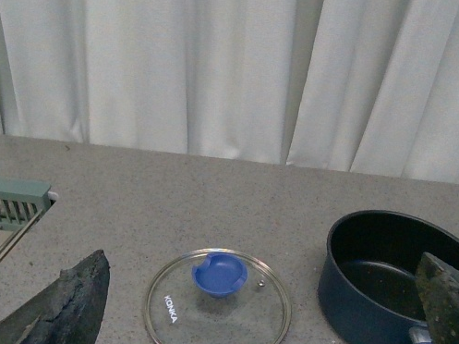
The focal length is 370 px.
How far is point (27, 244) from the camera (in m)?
0.50
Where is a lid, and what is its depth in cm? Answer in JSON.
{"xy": [211, 329], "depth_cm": 40.0}
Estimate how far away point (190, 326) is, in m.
0.40
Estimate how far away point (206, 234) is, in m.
0.54
